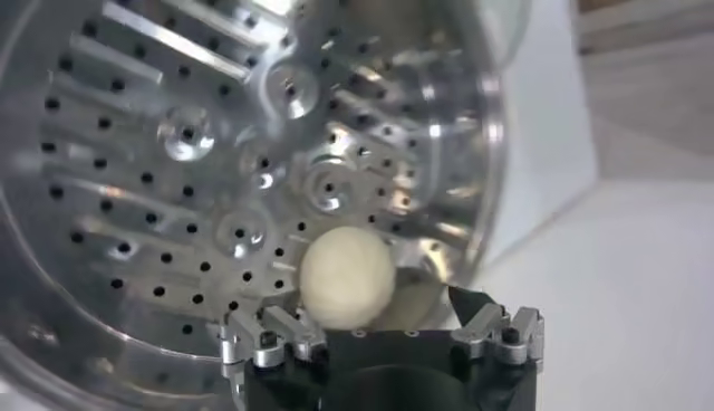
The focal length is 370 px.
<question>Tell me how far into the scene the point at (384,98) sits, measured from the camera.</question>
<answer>Its depth is about 28.8 cm.</answer>
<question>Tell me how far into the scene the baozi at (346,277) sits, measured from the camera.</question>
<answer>Its depth is about 24.9 cm.</answer>
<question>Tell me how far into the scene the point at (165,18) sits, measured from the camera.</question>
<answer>Its depth is about 21.7 cm.</answer>
